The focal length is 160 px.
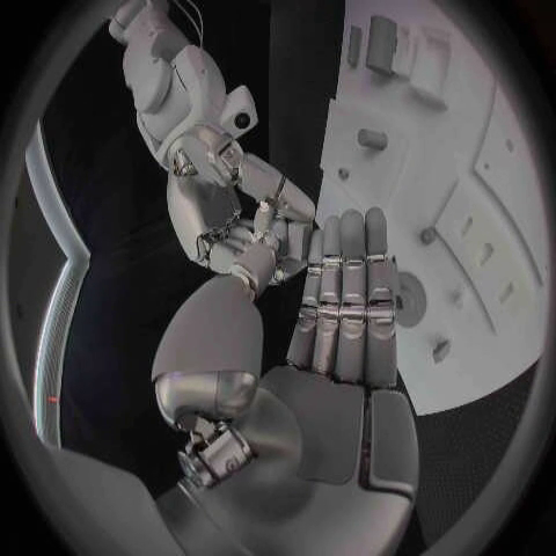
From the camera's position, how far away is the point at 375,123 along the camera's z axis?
0.135 metres

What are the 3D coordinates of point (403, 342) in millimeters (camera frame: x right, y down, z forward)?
(181, 75, 184)

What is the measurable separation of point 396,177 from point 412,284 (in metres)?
0.105

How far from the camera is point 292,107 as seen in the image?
0.304 metres

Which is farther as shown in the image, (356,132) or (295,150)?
(295,150)

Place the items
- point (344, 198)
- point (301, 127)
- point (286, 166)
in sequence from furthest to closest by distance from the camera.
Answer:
point (286, 166) → point (301, 127) → point (344, 198)

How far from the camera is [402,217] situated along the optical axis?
155 millimetres

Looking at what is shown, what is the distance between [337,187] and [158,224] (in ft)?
4.543

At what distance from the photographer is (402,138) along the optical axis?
0.375 ft

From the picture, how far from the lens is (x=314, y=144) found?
11.34 inches

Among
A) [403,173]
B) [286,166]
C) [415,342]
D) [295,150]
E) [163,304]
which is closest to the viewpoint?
[403,173]

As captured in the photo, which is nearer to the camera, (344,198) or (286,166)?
(344,198)

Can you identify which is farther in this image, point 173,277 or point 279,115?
point 173,277

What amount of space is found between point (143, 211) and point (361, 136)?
1.492 meters

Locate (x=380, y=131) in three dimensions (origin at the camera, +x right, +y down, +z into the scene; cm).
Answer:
(11.9, -14.1, 13.5)

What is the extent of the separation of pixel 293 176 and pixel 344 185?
0.235 metres

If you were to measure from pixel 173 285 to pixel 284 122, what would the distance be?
0.916 m

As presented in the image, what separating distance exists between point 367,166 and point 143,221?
1562mm

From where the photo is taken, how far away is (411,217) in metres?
0.143

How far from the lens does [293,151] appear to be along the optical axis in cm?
37.6

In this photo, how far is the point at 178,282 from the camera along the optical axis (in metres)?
0.858

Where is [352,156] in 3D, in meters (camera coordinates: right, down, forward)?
(0.104, -0.141, 0.190)

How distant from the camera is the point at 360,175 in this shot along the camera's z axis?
0.188m
